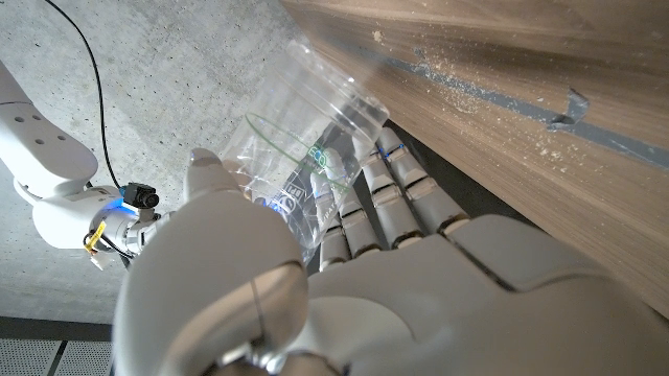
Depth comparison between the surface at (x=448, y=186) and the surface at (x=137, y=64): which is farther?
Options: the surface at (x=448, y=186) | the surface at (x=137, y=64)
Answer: the surface at (x=137, y=64)
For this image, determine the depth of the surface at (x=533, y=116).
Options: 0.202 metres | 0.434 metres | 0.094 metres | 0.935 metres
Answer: 0.202 metres
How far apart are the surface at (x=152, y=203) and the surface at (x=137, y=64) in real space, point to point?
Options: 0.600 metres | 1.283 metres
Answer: 0.600 metres
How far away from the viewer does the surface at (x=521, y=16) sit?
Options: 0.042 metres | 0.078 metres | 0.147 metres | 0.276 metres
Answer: 0.147 metres
